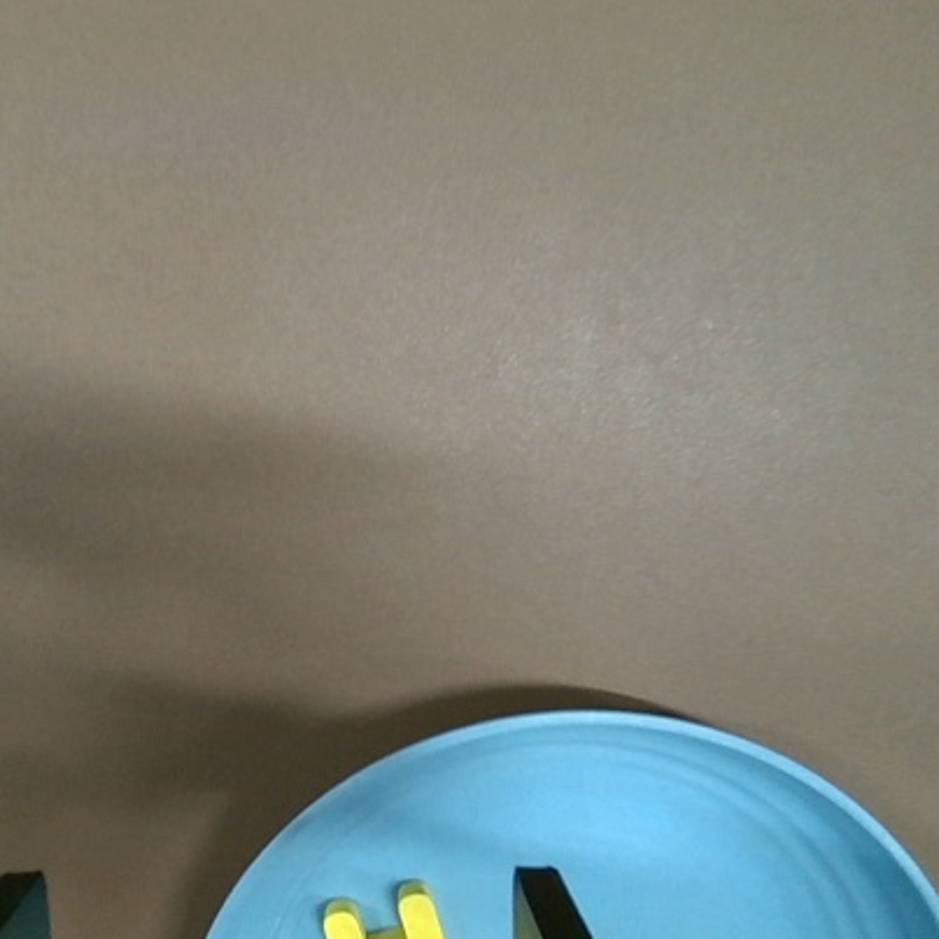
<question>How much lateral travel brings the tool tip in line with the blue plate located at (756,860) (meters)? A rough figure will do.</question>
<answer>Probably 0.12 m right.</answer>
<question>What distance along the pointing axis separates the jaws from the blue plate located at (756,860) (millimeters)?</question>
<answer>About 62 mm along the axis.</answer>
